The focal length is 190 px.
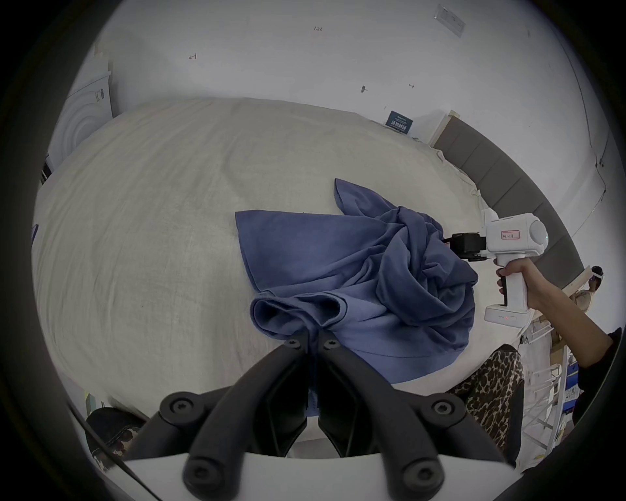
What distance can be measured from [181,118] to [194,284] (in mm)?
618

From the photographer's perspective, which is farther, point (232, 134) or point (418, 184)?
point (418, 184)

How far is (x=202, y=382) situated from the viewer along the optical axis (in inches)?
5.12

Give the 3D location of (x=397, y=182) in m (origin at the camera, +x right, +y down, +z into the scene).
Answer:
(0.223, -0.182, 0.441)

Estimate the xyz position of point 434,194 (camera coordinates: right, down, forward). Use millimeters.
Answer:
(374, -176, 479)

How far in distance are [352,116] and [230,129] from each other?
706 mm

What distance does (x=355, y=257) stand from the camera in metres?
0.238

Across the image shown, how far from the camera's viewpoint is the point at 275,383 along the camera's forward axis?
60 millimetres

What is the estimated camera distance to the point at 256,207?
270 mm

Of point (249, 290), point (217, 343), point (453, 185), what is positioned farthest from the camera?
point (453, 185)

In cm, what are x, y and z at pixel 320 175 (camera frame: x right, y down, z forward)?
(1.5, -15.5, 36.1)

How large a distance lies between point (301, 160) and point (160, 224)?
0.305 m

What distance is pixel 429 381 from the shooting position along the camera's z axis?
182 mm

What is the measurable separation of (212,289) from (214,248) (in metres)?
0.057

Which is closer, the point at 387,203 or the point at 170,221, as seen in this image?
the point at 170,221

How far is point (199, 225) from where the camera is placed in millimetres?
227

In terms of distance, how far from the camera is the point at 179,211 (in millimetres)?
228

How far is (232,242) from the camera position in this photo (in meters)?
0.228

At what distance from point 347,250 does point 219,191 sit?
0.224 metres

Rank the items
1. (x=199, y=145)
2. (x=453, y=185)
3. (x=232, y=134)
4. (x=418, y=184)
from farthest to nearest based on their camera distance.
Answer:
1. (x=453, y=185)
2. (x=418, y=184)
3. (x=232, y=134)
4. (x=199, y=145)

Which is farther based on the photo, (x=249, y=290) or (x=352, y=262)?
(x=352, y=262)

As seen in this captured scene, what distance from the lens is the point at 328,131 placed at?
525 mm

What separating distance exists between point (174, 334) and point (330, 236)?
22.7 centimetres
